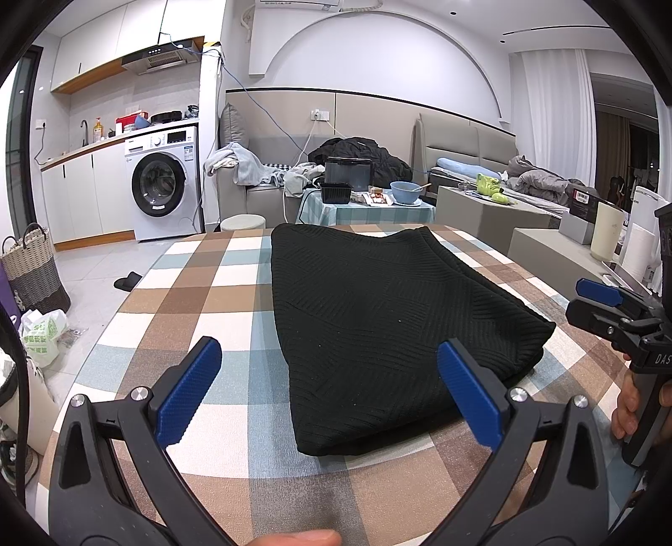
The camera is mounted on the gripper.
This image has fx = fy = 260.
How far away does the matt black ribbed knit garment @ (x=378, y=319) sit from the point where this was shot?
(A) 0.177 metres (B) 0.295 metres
(B) 0.295 metres
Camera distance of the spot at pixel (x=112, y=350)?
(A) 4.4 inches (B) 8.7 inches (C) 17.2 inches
(B) 8.7 inches
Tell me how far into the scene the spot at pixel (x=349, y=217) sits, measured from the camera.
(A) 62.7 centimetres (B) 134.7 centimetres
(B) 134.7 centimetres
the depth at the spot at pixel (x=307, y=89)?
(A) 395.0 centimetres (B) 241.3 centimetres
(B) 241.3 centimetres
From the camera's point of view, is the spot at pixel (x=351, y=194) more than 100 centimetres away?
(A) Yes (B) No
(A) Yes
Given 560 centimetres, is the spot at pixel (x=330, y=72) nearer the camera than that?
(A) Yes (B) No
(A) Yes
